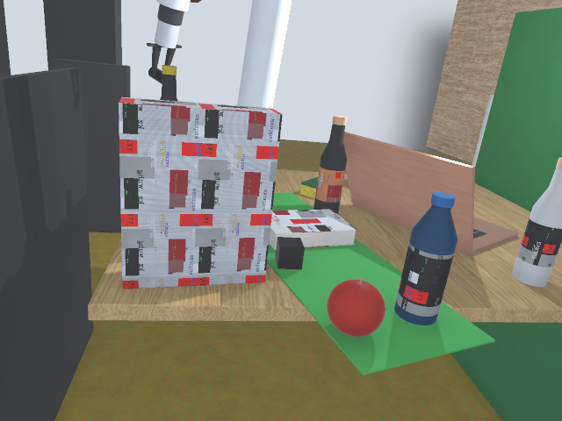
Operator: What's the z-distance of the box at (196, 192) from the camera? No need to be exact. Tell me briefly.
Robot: Roughly 61 centimetres.
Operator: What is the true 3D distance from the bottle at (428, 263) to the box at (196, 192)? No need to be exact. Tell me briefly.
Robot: Approximately 34 centimetres.
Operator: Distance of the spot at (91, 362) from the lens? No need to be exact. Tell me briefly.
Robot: Somewhere near 136 centimetres.
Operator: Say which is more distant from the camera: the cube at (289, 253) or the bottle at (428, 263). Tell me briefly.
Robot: the cube
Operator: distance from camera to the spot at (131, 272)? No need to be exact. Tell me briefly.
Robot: It's about 63 centimetres away.
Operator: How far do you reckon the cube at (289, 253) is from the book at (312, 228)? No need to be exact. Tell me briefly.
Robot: About 13 centimetres.
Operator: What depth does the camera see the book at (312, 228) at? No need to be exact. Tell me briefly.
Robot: Approximately 84 centimetres.
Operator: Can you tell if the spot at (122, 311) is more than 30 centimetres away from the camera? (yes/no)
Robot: Yes
